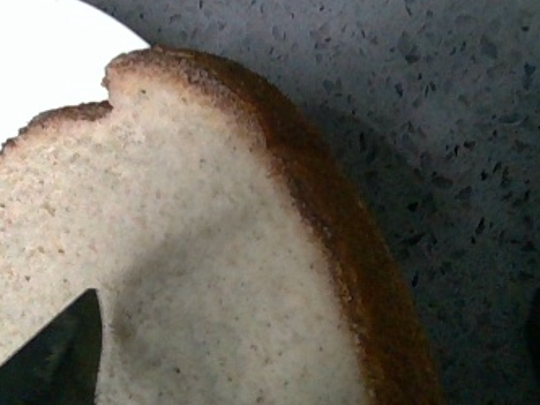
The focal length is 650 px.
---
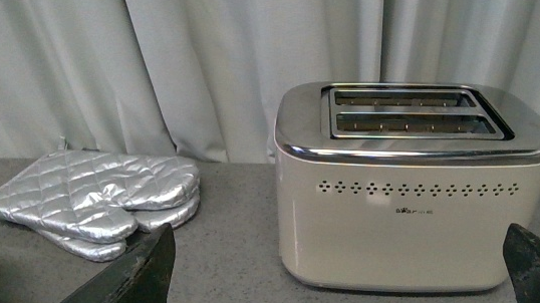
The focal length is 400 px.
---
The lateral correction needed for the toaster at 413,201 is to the right.
